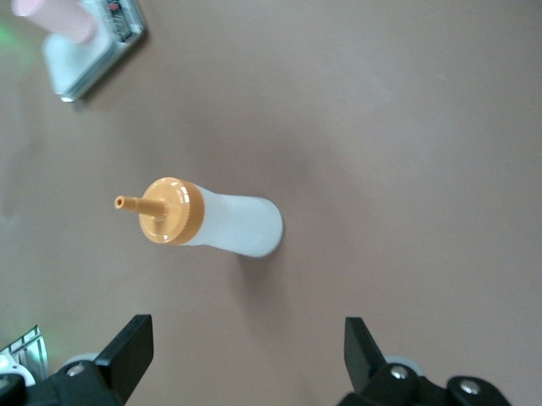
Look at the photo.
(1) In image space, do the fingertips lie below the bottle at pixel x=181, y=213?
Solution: Yes.
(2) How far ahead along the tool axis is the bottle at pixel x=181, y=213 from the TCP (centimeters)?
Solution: The bottle at pixel x=181, y=213: 8.1 cm.
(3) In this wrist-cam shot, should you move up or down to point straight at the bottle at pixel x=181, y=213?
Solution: Up, toward the bottle at pixel x=181, y=213.
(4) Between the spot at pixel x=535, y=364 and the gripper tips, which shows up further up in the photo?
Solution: In the photo, the gripper tips appear further up.
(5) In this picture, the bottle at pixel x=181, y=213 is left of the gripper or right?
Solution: For the bottle at pixel x=181, y=213, it's left.
